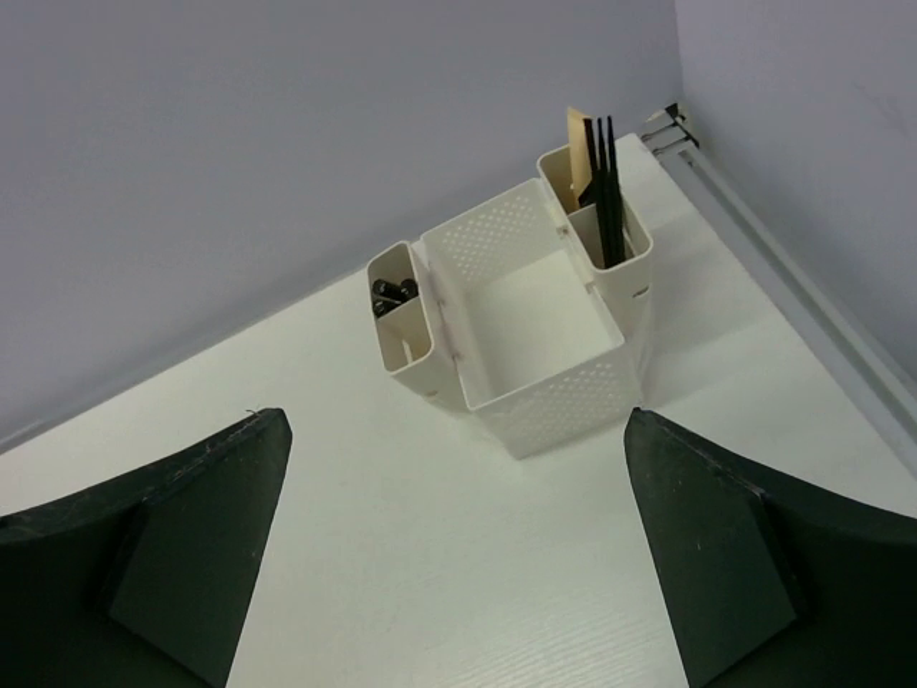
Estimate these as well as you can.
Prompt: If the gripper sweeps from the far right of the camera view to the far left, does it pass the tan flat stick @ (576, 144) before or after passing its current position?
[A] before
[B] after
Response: A

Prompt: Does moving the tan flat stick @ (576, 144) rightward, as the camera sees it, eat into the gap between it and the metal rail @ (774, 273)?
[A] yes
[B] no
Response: A

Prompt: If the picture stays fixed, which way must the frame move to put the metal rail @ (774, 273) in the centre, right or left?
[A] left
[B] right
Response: B

